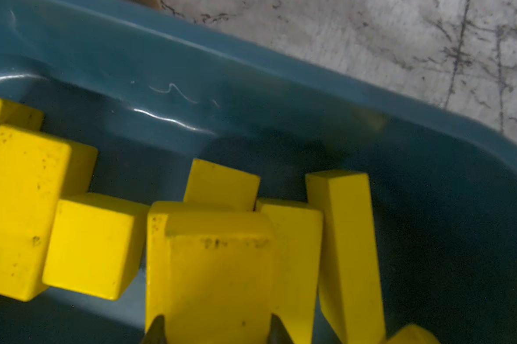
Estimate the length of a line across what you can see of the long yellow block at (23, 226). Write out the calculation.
Actual size ≈ 5.8 cm
Edge pixels: (5, 295), (49, 135)
Apparent size = √((49 − 5)² + (295 − 135)²) = 166 px
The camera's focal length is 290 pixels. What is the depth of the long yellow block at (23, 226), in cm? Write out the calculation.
Depth = focal length × actual size / apparent size = 290 × 5.8 / 166 = 10.1 cm
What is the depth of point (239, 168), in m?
0.135
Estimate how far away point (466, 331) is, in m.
0.101
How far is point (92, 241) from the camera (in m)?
0.108
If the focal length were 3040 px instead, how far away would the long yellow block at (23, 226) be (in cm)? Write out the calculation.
Depth = focal length × actual size / apparent size = 3040 × 5.8 / 166 = 106.2 cm
